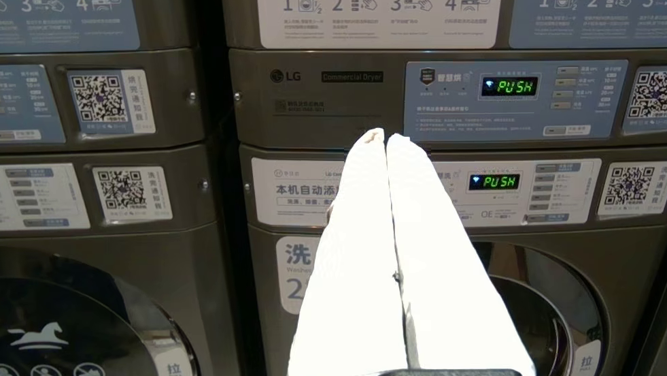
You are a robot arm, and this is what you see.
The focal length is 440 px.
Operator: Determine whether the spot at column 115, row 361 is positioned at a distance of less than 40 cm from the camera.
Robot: no
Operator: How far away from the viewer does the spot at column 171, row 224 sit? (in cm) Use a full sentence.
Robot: The distance between the lens and the spot at column 171, row 224 is 67.1 cm.
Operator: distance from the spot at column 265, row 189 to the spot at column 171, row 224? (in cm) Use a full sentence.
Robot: The Euclidean distance from the spot at column 265, row 189 to the spot at column 171, row 224 measures 15.7 cm.
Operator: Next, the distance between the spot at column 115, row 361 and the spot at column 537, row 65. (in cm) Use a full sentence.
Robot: The estimated distance from the spot at column 537, row 65 to the spot at column 115, row 361 is 83.2 cm.
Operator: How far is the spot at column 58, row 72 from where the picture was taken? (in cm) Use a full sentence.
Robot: The camera is separated from the spot at column 58, row 72 by 55.9 cm.
